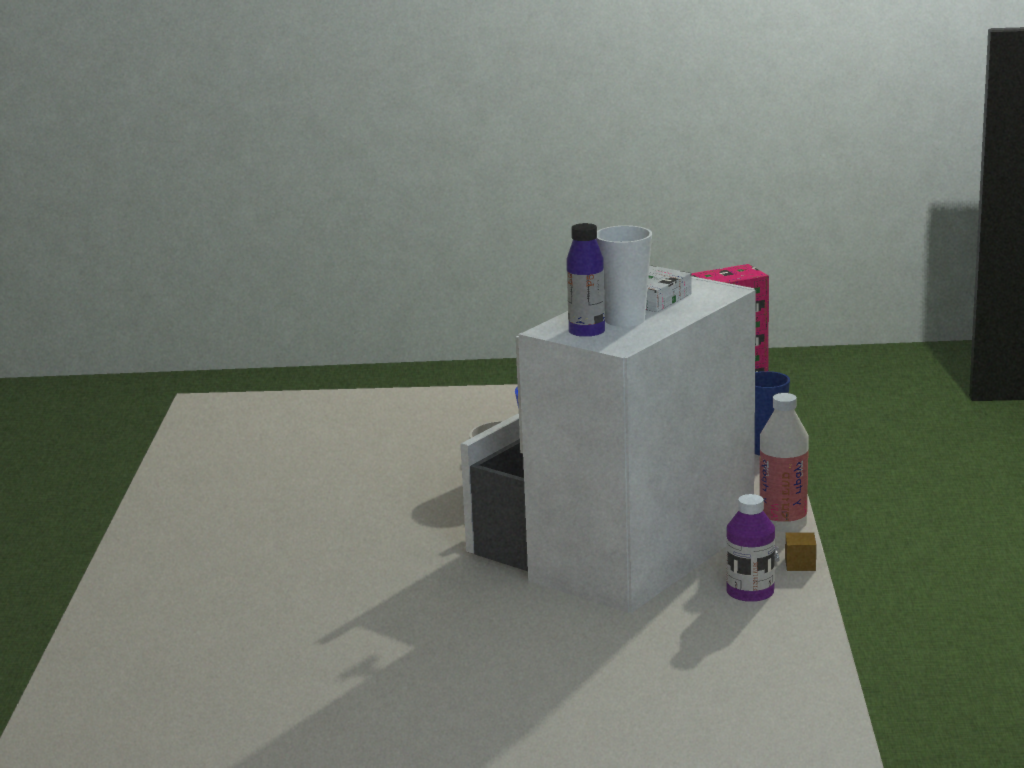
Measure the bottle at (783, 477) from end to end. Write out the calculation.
Actual size ≈ 18.7 cm
Opposite edges: (782, 531), (785, 393)
Size in pixels = √((785 − 782)² + (531 − 393)²) = 138 px
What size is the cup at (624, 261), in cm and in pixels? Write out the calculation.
Actual size ≈ 12.4 cm
Opposite edges: (624, 225), (624, 326)
Size in pixels = 326 − 225 = 101 px
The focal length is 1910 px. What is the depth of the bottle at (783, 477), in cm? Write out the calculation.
Distance from the camera = focal length × actual size ÷ size in pixels = 1910 × 18.7 ÷ 138 = 258.8 cm
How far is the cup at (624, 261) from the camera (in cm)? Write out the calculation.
Distance from the camera = focal length × actual size ÷ size in pixels = 1910 × 12.4 ÷ 101 = 234.5 cm
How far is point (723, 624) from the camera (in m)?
2.288
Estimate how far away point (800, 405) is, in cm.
503.3
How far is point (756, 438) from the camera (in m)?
2.738
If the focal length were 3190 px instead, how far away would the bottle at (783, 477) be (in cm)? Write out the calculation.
Distance from the camera = focal length × actual size ÷ size in pixels = 3190 × 18.7 ÷ 138 = 432.3 cm
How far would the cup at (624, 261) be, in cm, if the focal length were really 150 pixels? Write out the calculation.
Distance from the camera = focal length × actual size ÷ size in pixels = 150 × 12.4 ÷ 101 = 18.4 cm
